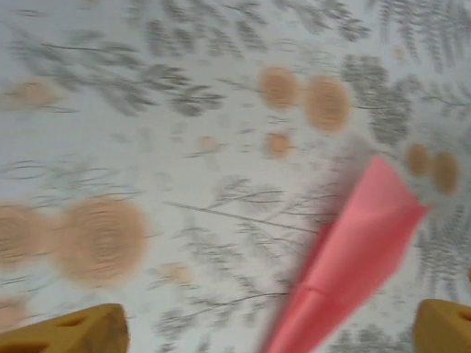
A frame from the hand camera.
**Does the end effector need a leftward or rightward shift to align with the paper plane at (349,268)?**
Right.

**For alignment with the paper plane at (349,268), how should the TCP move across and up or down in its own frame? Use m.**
0.057 m to the right, then 0.089 m down.

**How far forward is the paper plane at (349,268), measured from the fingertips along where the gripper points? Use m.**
0.135 m.

